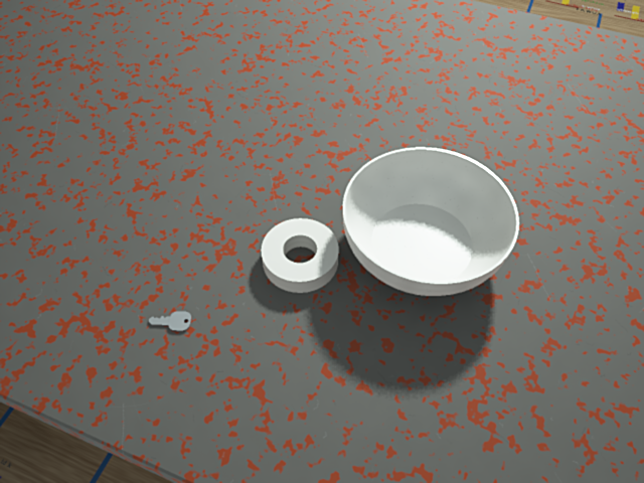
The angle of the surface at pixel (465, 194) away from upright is 39°.
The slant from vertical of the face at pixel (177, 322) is 90°.
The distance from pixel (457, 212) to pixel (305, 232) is 0.154 meters.
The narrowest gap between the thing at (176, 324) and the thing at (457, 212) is 0.153 meters.
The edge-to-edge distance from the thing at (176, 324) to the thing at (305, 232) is 0.077 meters.
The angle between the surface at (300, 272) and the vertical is 90°.
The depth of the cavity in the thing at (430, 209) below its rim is 0.050 meters.
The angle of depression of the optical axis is 54°.
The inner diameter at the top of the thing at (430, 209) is 0.151 meters.
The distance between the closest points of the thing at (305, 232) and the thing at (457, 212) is 0.013 meters.
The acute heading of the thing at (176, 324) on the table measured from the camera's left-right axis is 2°.
